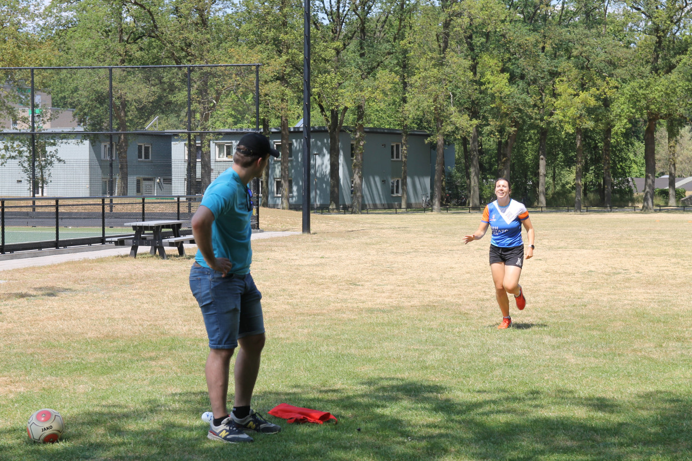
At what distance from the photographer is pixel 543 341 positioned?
8.13m

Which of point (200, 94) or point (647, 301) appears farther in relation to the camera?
point (200, 94)

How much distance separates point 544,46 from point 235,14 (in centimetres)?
2440

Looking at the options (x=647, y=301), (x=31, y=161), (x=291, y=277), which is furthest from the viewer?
(x=31, y=161)

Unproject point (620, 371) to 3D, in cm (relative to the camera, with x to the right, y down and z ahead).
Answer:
(249, 128, 664)

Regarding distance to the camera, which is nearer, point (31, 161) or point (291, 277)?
point (291, 277)

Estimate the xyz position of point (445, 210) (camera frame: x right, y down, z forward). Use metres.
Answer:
(7.94, -1.58, 58.41)

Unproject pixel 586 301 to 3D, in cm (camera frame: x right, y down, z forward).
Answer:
(370, 109, 1123)

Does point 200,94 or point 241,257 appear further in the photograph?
point 200,94

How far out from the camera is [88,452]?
445 cm

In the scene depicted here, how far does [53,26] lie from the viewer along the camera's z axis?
52.1 m

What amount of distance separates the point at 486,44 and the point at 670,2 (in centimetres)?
1339

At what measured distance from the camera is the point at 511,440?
470 cm

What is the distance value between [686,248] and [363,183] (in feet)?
149

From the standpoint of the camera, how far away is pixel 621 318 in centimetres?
964

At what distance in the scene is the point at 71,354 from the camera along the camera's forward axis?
739 centimetres

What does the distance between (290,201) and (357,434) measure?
195 ft

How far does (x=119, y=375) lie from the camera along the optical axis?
6.53 metres

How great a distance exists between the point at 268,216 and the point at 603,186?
46.3 meters

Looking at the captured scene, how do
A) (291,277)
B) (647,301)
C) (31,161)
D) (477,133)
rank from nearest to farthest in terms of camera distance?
(647,301)
(291,277)
(31,161)
(477,133)

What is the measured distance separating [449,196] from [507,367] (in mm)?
64373

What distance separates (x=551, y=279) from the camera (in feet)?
46.0

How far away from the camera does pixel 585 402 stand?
561 cm
